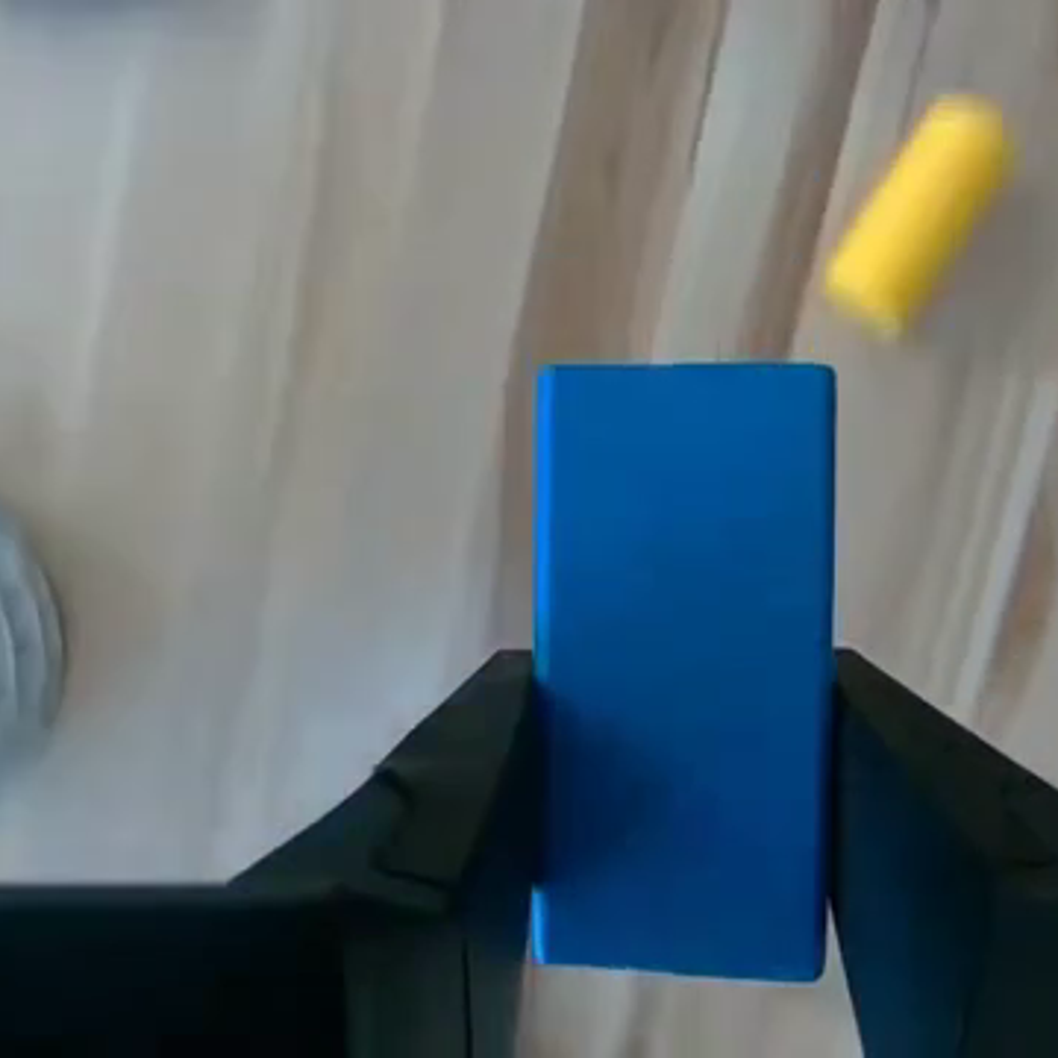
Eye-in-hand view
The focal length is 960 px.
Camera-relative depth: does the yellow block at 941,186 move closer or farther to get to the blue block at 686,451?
closer
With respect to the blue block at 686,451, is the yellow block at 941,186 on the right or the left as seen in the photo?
right
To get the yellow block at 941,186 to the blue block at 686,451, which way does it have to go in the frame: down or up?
down
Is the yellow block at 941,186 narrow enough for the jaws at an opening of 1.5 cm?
nope
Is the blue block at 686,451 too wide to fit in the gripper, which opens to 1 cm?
yep
